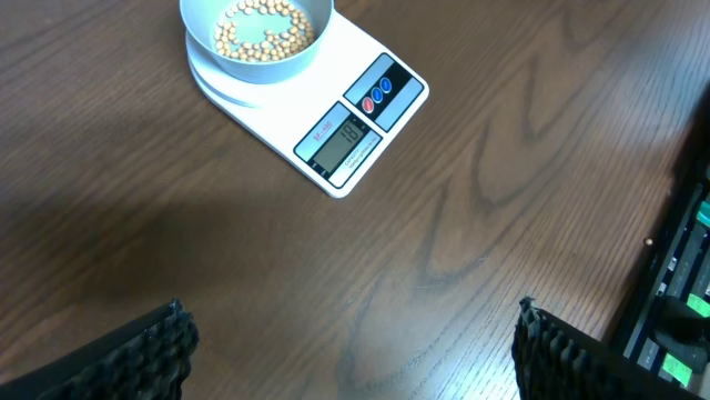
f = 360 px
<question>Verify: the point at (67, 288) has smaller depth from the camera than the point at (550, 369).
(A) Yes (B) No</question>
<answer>B</answer>
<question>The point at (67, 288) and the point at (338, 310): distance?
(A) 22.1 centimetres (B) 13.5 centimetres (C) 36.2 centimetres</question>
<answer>A</answer>
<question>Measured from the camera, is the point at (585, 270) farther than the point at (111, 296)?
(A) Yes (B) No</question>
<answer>A</answer>
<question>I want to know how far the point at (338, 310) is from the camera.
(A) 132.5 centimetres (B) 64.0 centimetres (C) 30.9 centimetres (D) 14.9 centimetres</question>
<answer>C</answer>
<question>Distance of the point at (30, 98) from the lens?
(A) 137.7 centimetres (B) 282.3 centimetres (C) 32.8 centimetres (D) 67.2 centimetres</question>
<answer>C</answer>
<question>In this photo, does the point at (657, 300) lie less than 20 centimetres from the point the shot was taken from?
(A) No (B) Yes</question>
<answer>A</answer>
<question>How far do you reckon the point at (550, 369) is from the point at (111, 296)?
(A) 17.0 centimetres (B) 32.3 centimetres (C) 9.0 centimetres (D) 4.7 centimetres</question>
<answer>B</answer>
